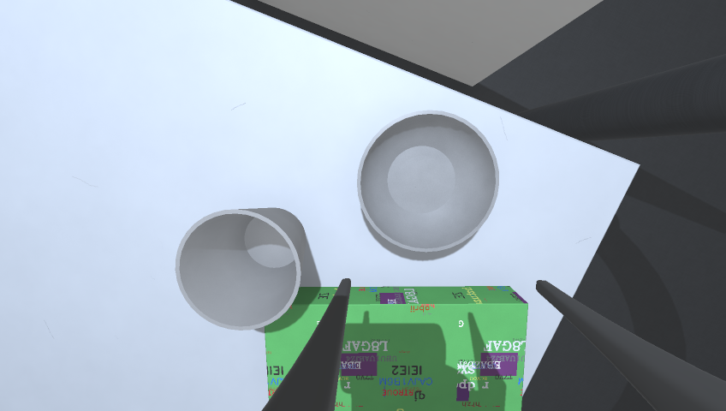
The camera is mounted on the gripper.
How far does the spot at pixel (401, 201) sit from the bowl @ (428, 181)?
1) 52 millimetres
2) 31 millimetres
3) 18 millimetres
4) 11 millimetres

2

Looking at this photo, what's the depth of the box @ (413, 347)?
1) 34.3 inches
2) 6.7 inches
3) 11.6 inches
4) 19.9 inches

3

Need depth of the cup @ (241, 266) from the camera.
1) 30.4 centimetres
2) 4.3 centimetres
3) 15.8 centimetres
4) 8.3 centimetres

1

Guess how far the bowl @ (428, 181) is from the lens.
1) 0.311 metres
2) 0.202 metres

1

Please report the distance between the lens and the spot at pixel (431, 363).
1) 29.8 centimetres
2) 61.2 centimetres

1

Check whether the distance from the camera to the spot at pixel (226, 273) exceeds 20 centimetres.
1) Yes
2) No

1

